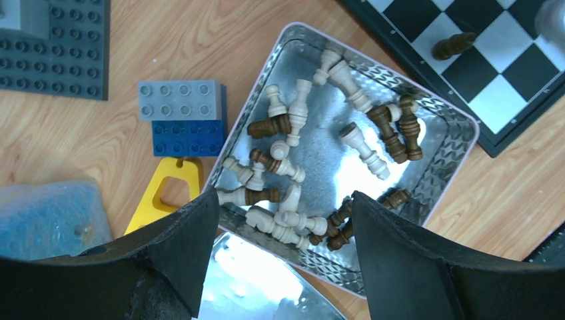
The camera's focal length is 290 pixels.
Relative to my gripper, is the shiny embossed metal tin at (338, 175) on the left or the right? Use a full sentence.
Aligning the TCP with the shiny embossed metal tin at (338, 175) requires a shift to the right.
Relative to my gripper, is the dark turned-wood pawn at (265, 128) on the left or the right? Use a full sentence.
Aligning the TCP with the dark turned-wood pawn at (265, 128) requires a shift to the left.
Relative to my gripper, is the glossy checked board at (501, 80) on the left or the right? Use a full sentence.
Aligning the TCP with the glossy checked board at (501, 80) requires a shift to the right.
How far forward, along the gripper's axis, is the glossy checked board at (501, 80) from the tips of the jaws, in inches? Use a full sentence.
The approach depth from the fingertips to the glossy checked board at (501, 80) is about 4.9 in.
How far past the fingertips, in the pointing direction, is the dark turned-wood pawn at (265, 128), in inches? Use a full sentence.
The along-axis distance from the fingertips to the dark turned-wood pawn at (265, 128) works out to 3.9 in.
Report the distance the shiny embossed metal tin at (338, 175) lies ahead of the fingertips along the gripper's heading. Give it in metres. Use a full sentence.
The forward distance from the fingertips along the gripper's axis to the shiny embossed metal tin at (338, 175) is 0.082 m.
